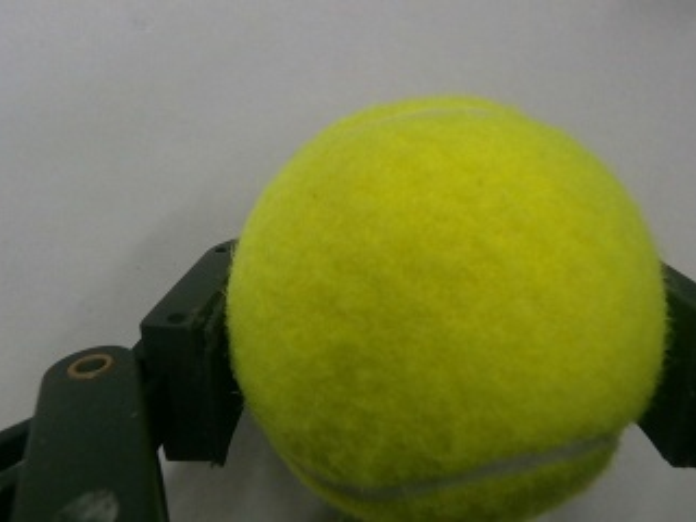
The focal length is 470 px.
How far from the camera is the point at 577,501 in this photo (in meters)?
0.101

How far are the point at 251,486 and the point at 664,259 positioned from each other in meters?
0.121

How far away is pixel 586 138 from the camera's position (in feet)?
0.452

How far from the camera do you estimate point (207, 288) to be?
81mm

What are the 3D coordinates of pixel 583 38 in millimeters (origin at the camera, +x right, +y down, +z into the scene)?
(79, -75, 153)

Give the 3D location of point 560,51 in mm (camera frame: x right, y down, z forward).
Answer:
(69, -68, 149)

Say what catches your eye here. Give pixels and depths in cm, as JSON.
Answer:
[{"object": "tennis ball", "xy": [449, 312], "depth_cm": 4.7}]

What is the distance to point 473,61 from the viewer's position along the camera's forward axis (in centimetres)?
14.2

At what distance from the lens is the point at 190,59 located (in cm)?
12.8

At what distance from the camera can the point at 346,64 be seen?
135 millimetres

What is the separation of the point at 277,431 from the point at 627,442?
9.6 cm

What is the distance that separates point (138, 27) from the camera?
5.12 inches

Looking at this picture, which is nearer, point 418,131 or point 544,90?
point 418,131

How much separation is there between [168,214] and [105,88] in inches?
1.56

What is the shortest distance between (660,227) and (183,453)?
0.134m

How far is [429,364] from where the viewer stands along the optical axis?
4.7 cm

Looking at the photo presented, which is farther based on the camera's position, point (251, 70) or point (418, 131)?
point (251, 70)

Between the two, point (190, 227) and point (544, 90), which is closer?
point (190, 227)
